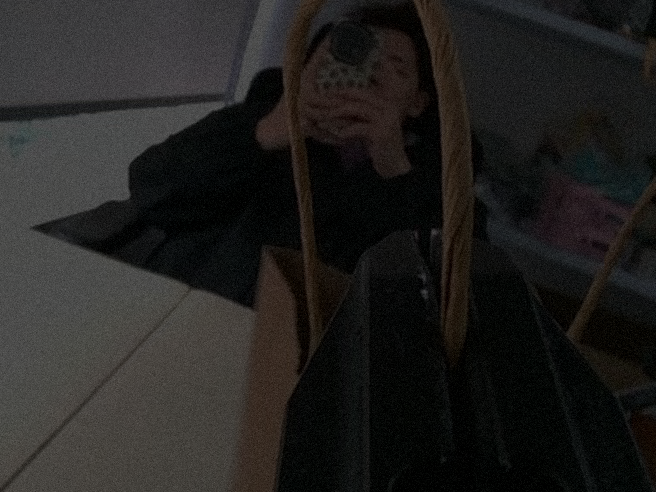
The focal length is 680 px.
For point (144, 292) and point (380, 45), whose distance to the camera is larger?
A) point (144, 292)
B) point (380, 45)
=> B
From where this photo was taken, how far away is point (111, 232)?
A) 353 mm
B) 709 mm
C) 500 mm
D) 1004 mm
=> D
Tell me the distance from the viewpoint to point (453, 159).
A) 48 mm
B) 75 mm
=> B
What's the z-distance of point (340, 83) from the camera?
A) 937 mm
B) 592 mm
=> A
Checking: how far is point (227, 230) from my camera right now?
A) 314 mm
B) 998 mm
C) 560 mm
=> B
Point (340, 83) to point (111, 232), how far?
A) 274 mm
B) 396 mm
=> B
